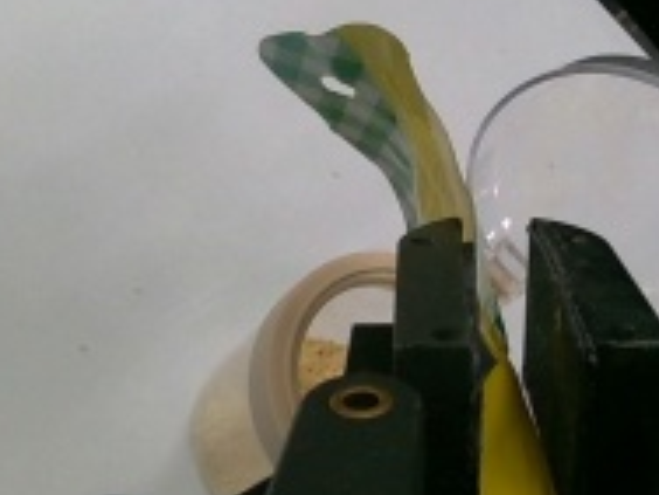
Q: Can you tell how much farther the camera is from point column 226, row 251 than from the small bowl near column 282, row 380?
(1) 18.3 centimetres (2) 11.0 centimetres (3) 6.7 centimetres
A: 2
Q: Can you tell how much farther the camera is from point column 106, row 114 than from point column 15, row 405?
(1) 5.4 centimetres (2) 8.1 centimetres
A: 1
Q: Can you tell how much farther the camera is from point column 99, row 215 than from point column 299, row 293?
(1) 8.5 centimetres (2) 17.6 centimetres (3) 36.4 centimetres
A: 1
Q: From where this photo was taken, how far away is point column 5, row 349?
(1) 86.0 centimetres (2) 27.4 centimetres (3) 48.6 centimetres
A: 2
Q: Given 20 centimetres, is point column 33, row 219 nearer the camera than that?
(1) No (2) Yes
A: 1
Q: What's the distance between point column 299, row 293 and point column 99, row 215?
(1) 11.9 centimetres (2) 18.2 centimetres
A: 1
